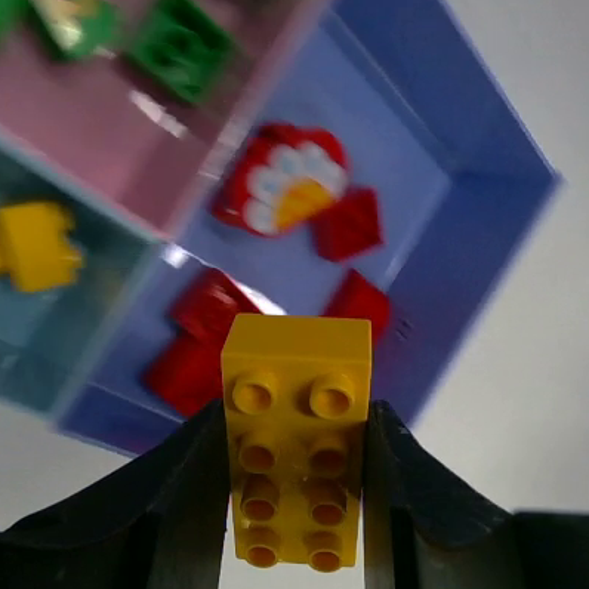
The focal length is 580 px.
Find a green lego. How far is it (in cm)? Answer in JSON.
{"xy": [181, 49], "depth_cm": 22.9}
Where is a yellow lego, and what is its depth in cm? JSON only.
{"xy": [296, 372], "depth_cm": 12.1}
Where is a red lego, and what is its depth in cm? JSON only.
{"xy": [345, 228], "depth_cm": 29.8}
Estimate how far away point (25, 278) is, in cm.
21.0
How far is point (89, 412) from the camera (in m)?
0.235
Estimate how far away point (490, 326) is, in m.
0.432
